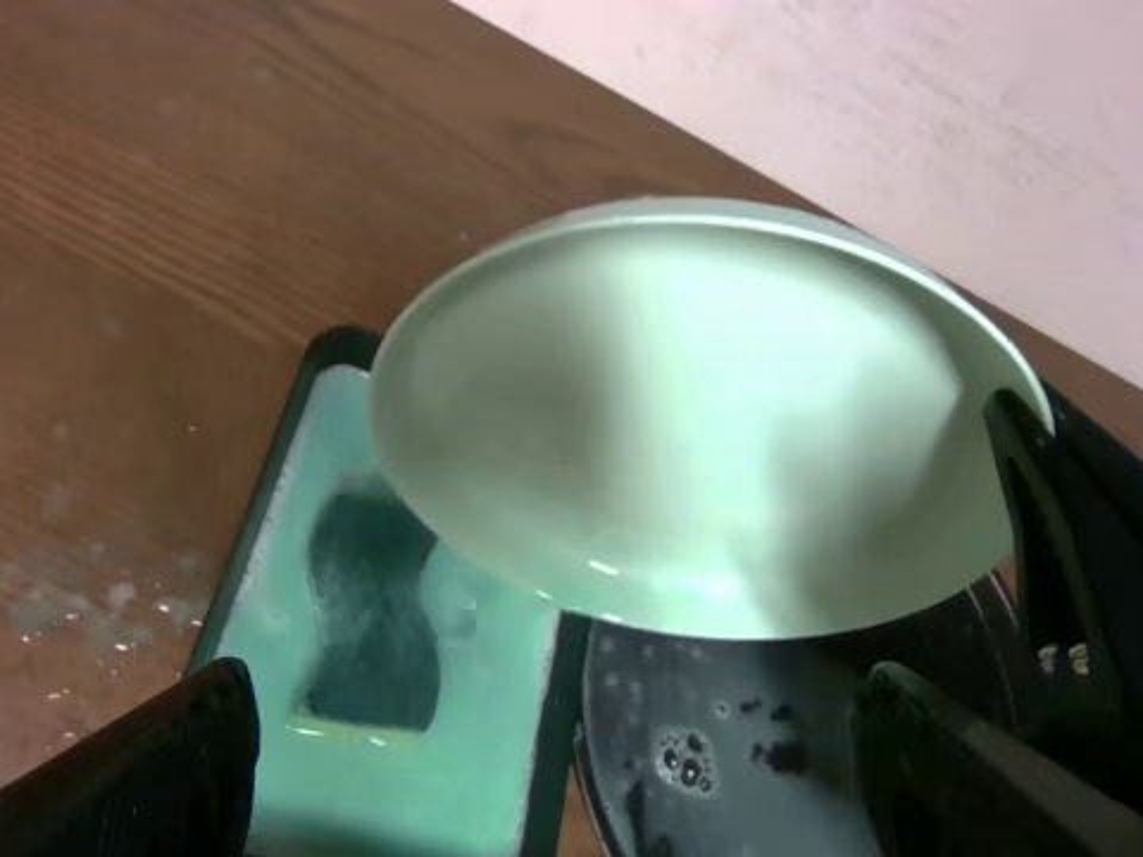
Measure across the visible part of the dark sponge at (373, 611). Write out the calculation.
True span: about 12.1 cm
Opposite edges: (370, 723), (378, 493)
Span in pixels = sqrt((378 - 370)^2 + (723 - 493)^2) = 230 px
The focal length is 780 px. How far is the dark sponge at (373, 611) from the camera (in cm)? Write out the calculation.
Depth = focal length * true span / span in pixels = 780 * 12.1 / 230 = 41.0 cm
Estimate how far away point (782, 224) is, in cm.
16.3
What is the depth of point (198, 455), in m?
0.413
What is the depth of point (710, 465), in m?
0.247
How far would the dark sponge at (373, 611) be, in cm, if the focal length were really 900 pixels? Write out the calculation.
Depth = focal length * true span / span in pixels = 900 * 12.1 / 230 = 47.3 cm
